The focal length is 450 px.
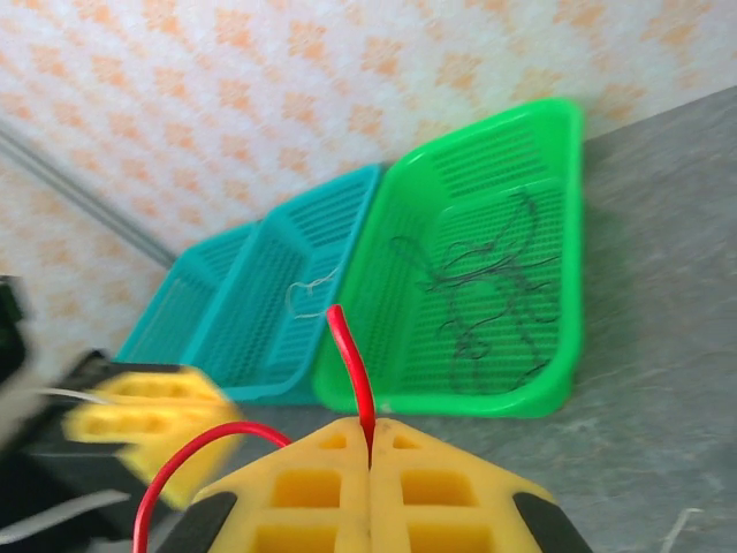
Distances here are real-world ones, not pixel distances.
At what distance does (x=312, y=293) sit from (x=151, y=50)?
0.408 metres

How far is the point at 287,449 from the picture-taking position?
3.01 inches

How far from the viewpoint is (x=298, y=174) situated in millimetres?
717

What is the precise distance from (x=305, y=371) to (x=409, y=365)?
125 millimetres

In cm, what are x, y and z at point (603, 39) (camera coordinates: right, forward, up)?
(24.8, 47.9, 25.0)

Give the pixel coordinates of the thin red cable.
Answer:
(348, 358)

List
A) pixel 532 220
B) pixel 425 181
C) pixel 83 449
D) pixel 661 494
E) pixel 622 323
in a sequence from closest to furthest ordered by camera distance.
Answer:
1. pixel 83 449
2. pixel 661 494
3. pixel 622 323
4. pixel 532 220
5. pixel 425 181

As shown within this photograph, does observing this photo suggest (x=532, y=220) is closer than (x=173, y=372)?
No

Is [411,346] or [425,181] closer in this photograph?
[411,346]

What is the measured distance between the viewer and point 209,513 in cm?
5.9

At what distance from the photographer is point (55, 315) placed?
77.5 cm

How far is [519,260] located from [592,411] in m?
0.187

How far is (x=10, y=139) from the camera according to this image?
0.775 m

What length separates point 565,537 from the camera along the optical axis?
54mm

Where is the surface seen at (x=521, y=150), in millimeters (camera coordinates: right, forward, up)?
(181, 548, 150)

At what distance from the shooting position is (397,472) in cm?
6.9

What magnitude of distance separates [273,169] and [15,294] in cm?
56.5

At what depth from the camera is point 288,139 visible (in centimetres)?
67.1

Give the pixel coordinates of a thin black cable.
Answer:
(478, 282)
